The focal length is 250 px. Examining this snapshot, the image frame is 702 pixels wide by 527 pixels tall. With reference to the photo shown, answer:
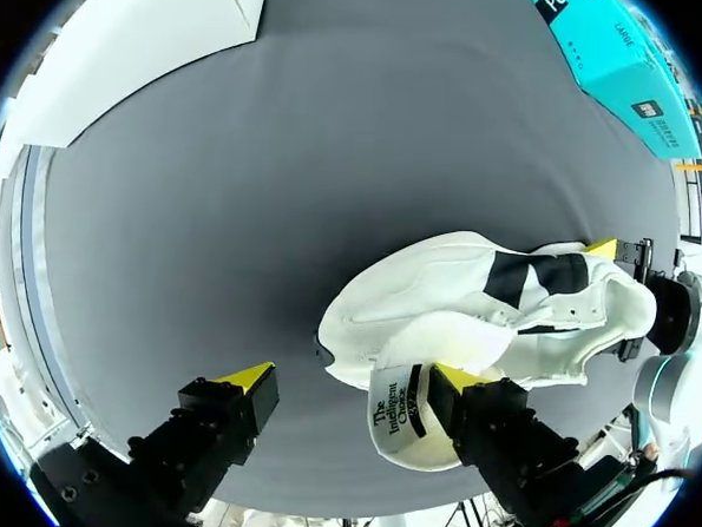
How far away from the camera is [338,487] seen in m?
0.238

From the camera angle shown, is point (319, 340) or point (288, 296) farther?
point (288, 296)

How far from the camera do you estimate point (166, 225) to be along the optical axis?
0.598ft

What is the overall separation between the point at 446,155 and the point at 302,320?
0.178 metres

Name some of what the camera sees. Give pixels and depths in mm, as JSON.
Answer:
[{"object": "raised tongue", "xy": [406, 414], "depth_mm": 99}]

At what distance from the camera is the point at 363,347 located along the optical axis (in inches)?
5.68

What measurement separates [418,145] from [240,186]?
0.145 meters

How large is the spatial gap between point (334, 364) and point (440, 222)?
0.432 ft

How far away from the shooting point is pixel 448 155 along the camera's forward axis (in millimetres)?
178

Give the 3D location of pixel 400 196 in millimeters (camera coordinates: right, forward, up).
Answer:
(37, 183, 51)

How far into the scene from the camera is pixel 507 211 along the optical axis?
0.606 feet

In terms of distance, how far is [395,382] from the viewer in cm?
10.2

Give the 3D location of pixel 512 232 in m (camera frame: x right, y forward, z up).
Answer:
(0.144, 0.188, 0.029)

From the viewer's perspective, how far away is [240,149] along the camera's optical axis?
0.174 metres

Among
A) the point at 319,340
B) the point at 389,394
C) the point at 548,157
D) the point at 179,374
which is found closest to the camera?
the point at 389,394

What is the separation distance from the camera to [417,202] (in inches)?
7.22

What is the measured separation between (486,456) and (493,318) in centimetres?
9.5

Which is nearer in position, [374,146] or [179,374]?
[374,146]
